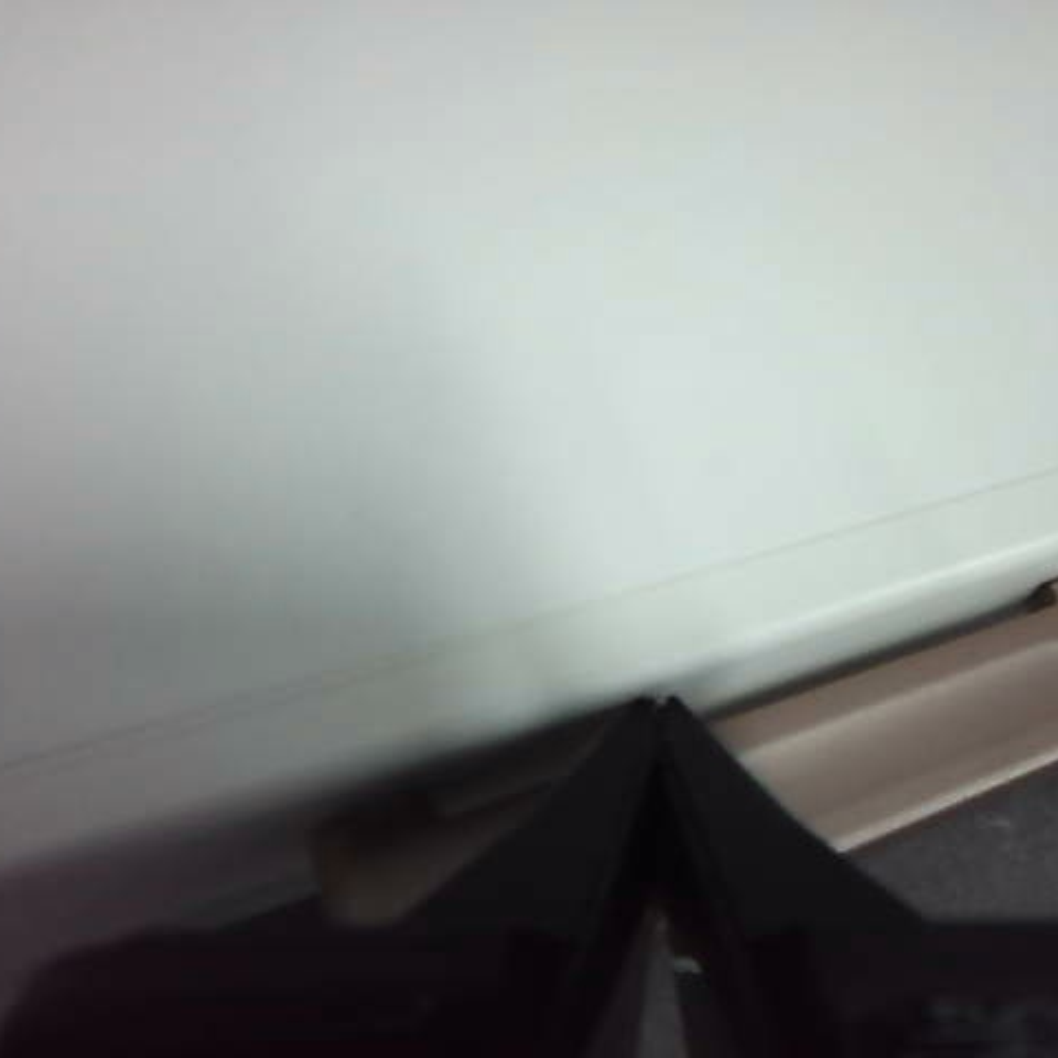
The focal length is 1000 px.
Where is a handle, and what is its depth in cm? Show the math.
Location: (970, 730)
Edges: (931, 646), (989, 789)
Size in the image = sqrt((989 - 931)^2 + (789 - 646)^2) = 154 px
Physical size: about 2.3 cm
Distance = focal length * physical size / size in the image = 1000 * 2.3 / 154 = 14.9 cm
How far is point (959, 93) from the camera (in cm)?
23.0
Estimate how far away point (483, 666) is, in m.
0.127
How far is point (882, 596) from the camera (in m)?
0.144
